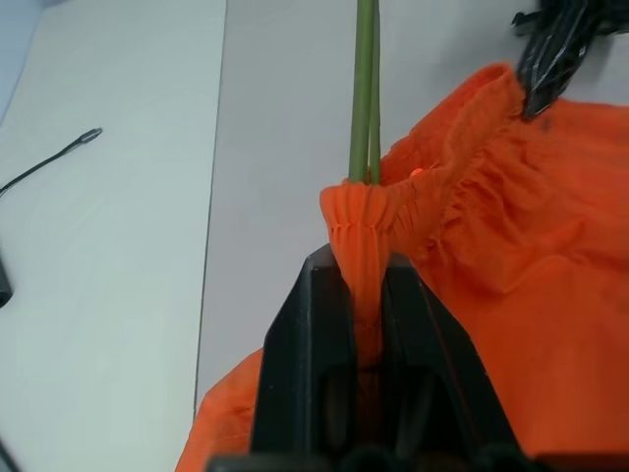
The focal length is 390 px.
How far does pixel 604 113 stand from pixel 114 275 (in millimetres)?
386

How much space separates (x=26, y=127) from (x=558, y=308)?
65.0 centimetres

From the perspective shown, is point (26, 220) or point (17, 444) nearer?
point (17, 444)

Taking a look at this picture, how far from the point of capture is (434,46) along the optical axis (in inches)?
12.57

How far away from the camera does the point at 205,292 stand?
0.31 metres

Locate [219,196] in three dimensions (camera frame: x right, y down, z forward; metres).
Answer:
(-0.083, -0.038, 0.349)

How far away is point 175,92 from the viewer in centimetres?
43.5

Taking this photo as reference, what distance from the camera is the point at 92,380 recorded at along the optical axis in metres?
0.32

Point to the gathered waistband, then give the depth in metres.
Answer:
(366,211), 0.075 metres

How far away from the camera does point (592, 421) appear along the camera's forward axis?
0.17 metres

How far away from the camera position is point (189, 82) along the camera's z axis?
433 mm

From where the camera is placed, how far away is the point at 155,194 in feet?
1.25

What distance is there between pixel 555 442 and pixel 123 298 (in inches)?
12.89

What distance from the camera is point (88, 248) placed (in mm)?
387

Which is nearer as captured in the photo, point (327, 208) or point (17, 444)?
point (327, 208)

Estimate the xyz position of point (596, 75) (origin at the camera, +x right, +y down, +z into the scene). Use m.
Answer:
(0.188, -0.109, 0.254)

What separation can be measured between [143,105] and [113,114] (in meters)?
0.05

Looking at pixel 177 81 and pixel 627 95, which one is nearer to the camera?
pixel 627 95
